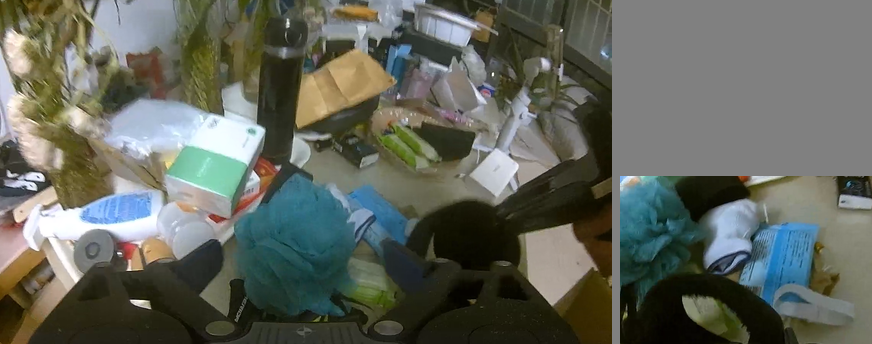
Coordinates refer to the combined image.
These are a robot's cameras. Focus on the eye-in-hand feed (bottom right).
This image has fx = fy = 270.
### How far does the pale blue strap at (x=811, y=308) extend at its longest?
I'd put the pale blue strap at (x=811, y=308) at 0.080 m.

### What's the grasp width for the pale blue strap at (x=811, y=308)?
0.028 m wide.

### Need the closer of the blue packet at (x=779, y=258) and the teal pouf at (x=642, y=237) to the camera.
It looks like the teal pouf is nearer.

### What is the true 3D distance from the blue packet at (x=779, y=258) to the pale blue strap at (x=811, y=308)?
It comes to 0.067 m.

